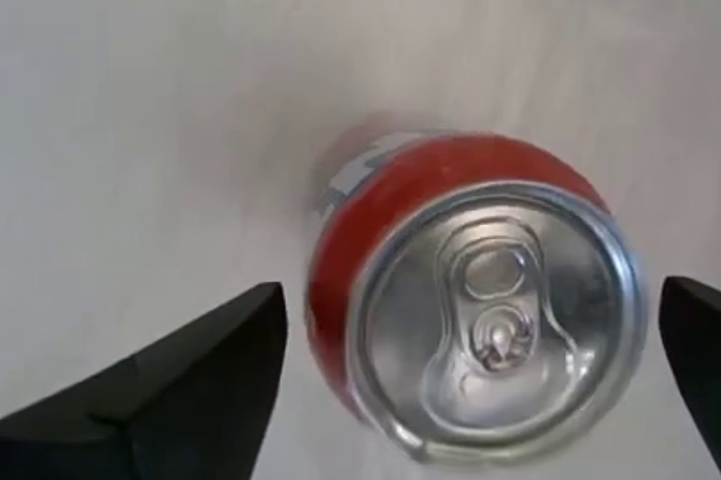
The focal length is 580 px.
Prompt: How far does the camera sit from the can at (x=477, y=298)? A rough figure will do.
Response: 10 centimeters

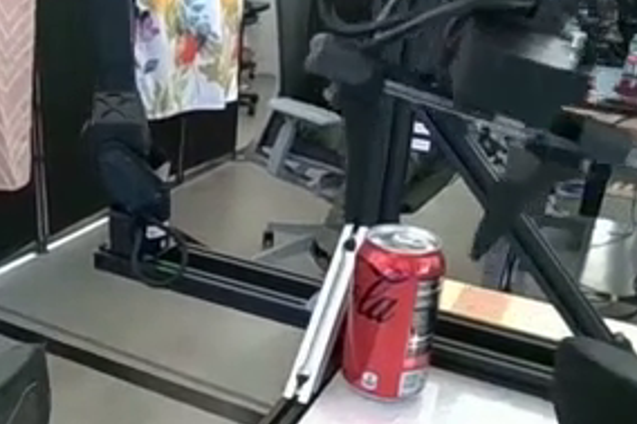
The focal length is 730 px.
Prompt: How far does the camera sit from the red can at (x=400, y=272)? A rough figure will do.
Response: 51 centimeters

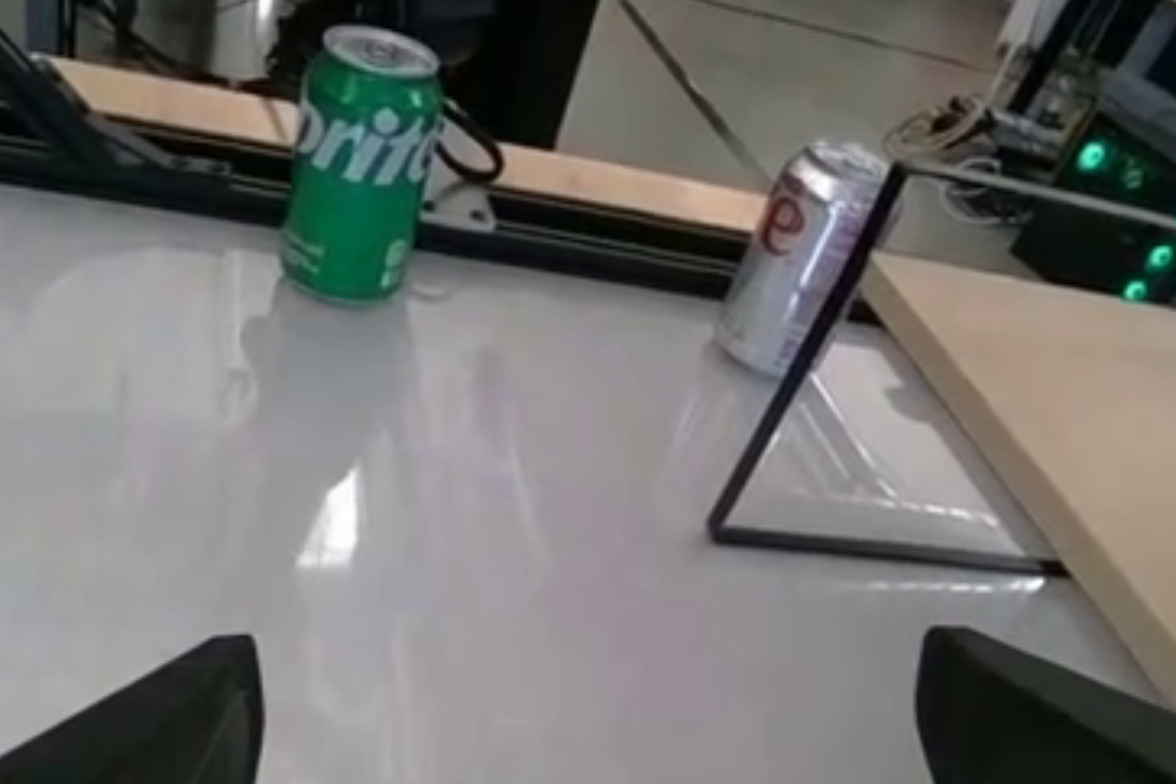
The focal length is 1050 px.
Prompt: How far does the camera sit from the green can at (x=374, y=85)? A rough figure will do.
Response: 47 centimeters

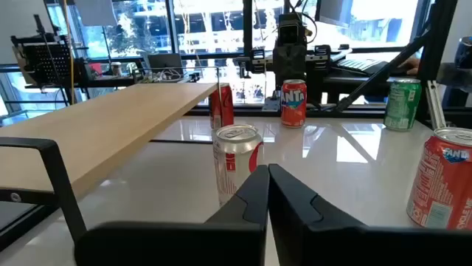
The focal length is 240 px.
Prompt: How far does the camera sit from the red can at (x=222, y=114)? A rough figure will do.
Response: 55 centimeters

